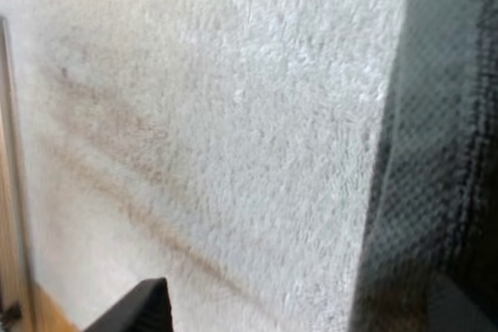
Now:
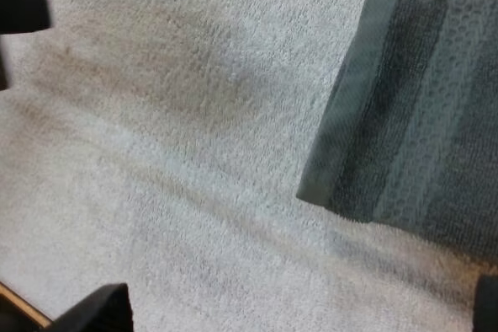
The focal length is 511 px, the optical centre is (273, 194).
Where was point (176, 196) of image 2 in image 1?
[214, 278]
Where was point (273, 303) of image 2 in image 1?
out of view
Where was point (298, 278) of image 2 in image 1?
out of view
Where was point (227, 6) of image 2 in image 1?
out of view
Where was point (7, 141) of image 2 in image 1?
[51, 191]
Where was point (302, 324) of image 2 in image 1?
out of view
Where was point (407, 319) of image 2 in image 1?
out of view
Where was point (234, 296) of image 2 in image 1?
out of view
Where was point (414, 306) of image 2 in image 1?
out of view
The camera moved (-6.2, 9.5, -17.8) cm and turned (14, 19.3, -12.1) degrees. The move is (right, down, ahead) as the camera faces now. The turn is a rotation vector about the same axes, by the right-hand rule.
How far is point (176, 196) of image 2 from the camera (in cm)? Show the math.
In image 1: (214, 278)
Lens distortion: small
With the camera's turn undone = (214, 278) rotated by (-14, -19.3, 12.1) degrees = (-23, 395)
Parallax in x = -23 - 176 = -199 px
Pixels from centre = -23 - 273 = -296 px
Depth = (focal length * move right - pixels from centre * move ahead) / parallax = (511 * (-6.2) - (-296) * (-17.8)) / (-199) = (-3168.2 - 5268.8) / (-199) = -8437 / (-199) = 42.4 cm
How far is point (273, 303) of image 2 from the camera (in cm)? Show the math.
In image 1: out of view, so can't triangulate
Depth ≈ 37.2 cm
